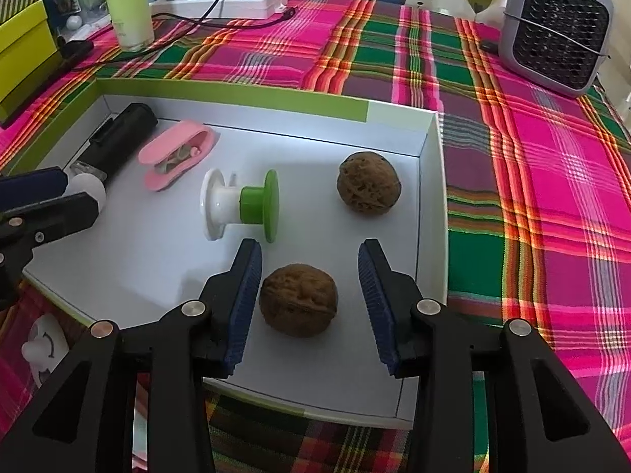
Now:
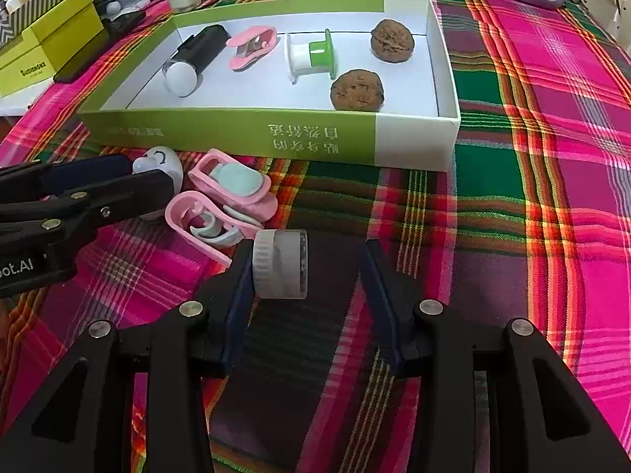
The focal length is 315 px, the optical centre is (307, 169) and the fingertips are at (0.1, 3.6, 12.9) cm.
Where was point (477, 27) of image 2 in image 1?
[487, 139]
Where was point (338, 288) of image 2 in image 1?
out of view
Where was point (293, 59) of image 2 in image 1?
[213, 212]
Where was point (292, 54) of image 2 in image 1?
[212, 204]
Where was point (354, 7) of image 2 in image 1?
[322, 108]
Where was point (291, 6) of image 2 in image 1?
[236, 94]
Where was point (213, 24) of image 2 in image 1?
[141, 101]
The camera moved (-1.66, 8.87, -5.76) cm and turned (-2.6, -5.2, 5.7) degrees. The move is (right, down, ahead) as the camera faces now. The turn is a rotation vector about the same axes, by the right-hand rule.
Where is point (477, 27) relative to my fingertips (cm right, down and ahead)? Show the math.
Same point in image 1: (487, 139)
Lens distortion: too large to triangulate
Estimated depth ~ 23.9 cm
Right of the camera ~ 15.7 cm
Down from the camera ~ -13.2 cm
From the fingertips = (right, down, depth) - fingertips = (15.7, -13.2, 23.9) - (0.1, 3.6, 12.9) = (15.6, -16.8, 11.0) cm
Would the fingertips close on that exact spot? no
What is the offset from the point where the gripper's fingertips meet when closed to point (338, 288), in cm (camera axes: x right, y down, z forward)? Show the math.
Same point in image 1: out of view, so can't triangulate
Estimated depth ~ 12.1 cm
Right of the camera ~ 1.3 cm
Down from the camera ~ 4.8 cm
From the fingertips = (right, down, depth) - fingertips = (1.3, 4.8, 12.1) - (0.1, 3.6, 12.9) = (1.2, 1.2, -0.8) cm
Would the fingertips close on that exact spot? yes
